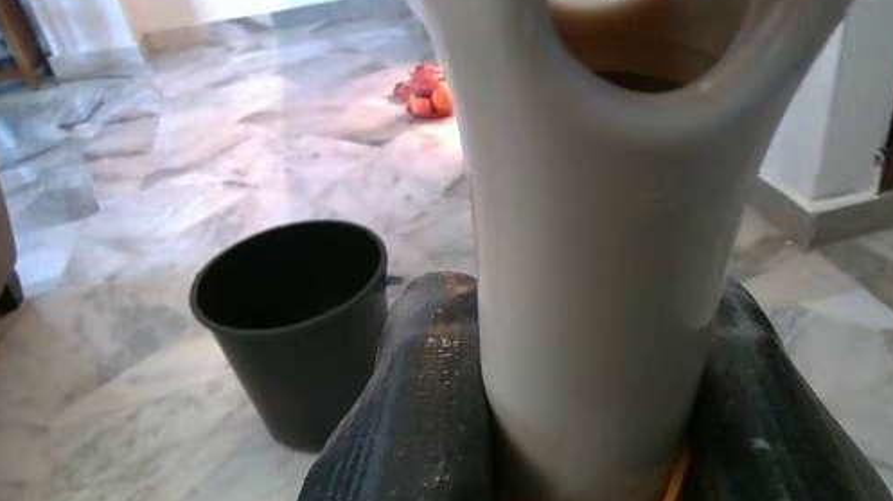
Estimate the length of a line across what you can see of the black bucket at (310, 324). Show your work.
Real size ≈ 24.6 cm
Edges: (236, 372), (385, 276)
Size in pixels = √((385 - 236)² + (372 - 276)²) = 177 px
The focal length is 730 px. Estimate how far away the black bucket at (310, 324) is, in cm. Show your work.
Distance from the camera = focal length · real size / size in pixels = 730 · 24.6 / 177 = 101.5 cm
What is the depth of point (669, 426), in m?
0.064
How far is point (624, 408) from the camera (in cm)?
6.1
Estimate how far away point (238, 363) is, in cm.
100.8
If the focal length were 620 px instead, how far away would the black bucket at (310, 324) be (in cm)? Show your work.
Distance from the camera = focal length · real size / size in pixels = 620 · 24.6 / 177 = 86.2 cm
